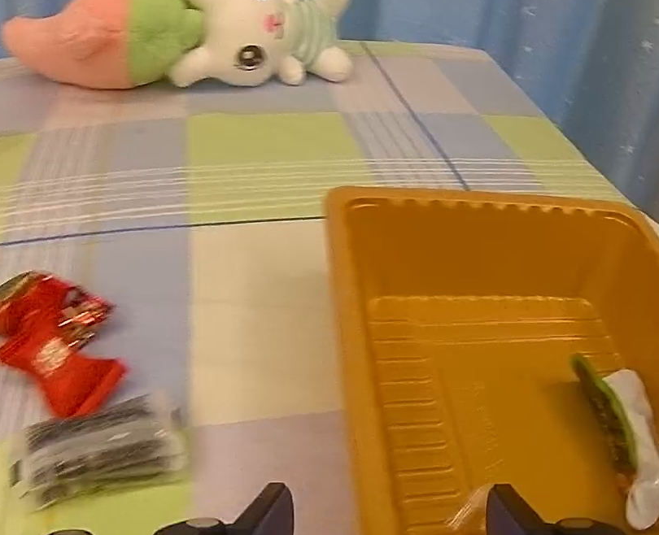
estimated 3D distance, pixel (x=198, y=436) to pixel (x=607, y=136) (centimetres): 91.7
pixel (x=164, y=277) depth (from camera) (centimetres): 38.7
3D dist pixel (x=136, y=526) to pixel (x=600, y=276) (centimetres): 32.5
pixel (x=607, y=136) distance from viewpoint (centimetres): 96.3
